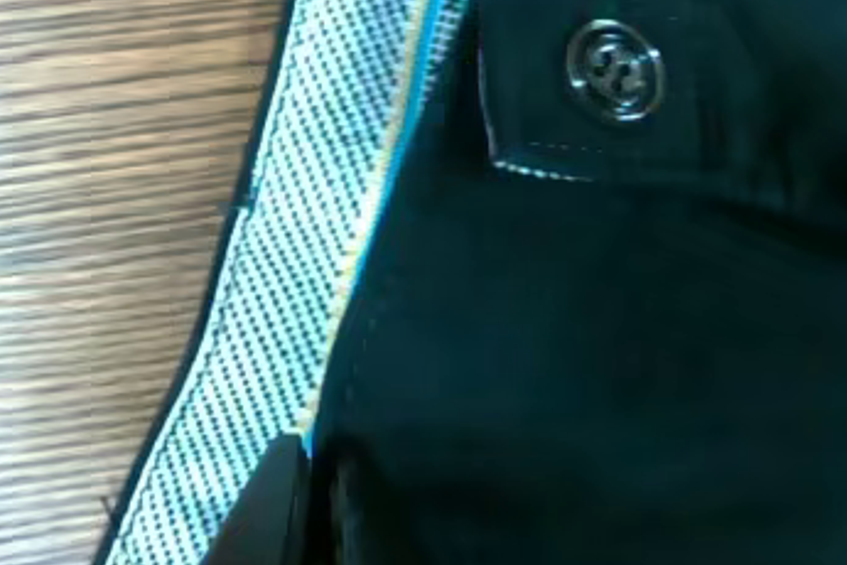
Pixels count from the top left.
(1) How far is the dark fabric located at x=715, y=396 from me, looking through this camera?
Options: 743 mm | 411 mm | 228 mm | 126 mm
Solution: 126 mm
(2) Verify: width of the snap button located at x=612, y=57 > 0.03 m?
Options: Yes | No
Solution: No
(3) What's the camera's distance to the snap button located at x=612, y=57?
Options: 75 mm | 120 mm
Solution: 120 mm
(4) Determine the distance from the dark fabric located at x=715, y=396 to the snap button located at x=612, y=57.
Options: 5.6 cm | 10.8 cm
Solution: 5.6 cm
